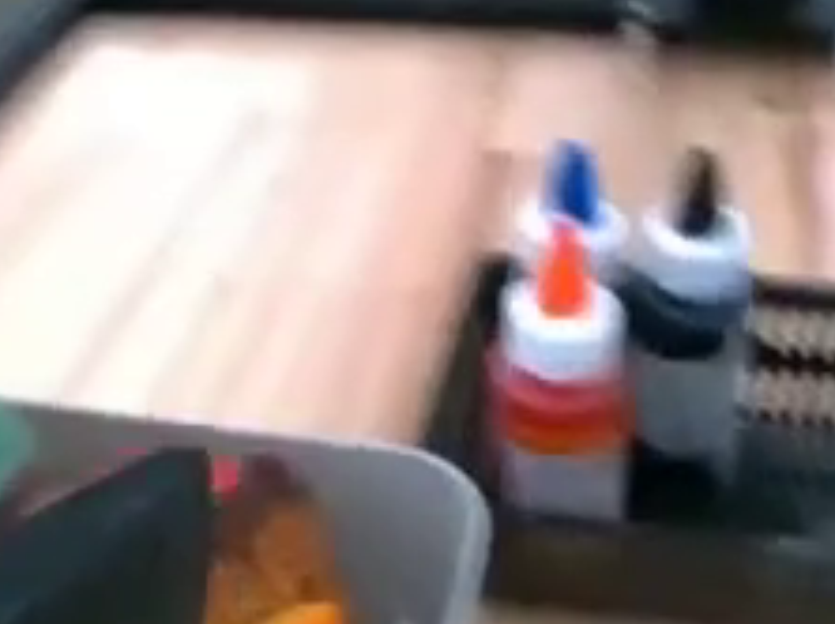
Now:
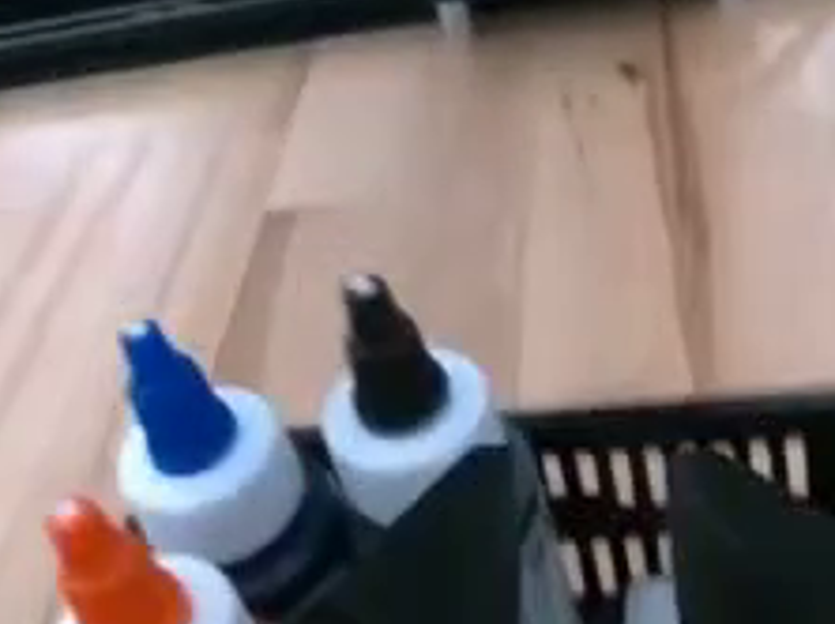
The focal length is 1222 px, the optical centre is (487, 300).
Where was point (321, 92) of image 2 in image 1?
[523, 73]
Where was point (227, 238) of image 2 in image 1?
[459, 162]
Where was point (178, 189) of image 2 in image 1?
[418, 122]
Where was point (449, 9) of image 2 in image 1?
[639, 33]
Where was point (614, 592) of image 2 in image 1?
[752, 413]
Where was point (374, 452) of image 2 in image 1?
[680, 254]
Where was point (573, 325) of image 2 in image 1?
hidden
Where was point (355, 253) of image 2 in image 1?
hidden
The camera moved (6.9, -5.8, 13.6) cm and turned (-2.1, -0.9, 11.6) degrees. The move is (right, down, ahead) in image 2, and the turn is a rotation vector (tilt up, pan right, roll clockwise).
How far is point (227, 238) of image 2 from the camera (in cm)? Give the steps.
Same point in image 1: (459, 162)
Lens distortion: small
Without the rotation = (459, 162) rotated by (2.1, 0.9, -11.6) degrees = (446, 123)
Disparity in x = 446 - 227 = 219 px
Pixels from centre = 446 - 487 = -41 px
Depth = (focal length * move right - pixels from centre * move ahead) / disparity = (1222 * 6.9 - (-41) * 13.6) / 219 = (8431.8 - (-557.6)) / 219 = 8989.4 / 219 = 41.0 cm
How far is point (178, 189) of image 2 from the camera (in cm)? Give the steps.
Same point in image 1: (418, 122)
Lens distortion: small
Without the rotation = (418, 122) rotated by (2.1, 0.9, -11.6) degrees = (398, 92)
Disparity in x = 398 - 178 = 220 px
Pixels from centre = 398 - 487 = -89 px
Depth = (focal length * move right - pixels from centre * move ahead) / disparity = (1222 * 6.9 - (-89) * 13.6) / 220 = (8431.8 - (-1210.4)) / 220 = 9642.2 / 220 = 43.8 cm
